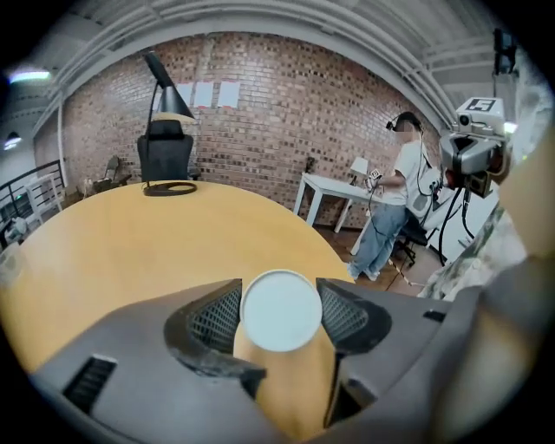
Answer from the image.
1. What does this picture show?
A gripper holds an object with a round white top over a yellow table in a brick-walled room, with a person standing in the background.
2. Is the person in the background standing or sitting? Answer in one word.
Standing
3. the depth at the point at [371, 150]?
approx. 143.8 centimeters
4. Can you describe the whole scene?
A wide-angle view looks past two dark gripper jaws closed around an object with a round white top, above a large yellow table with a black desk lamp on its far side. Behind it is a brick wall with sheets of paper on it, and a person in a white top and jeans stands by a white desk. Some robotic equipment and cables are visible on the right.
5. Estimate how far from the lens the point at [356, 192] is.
approx. 120.6 centimeters
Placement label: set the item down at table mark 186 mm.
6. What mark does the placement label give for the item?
186 mm
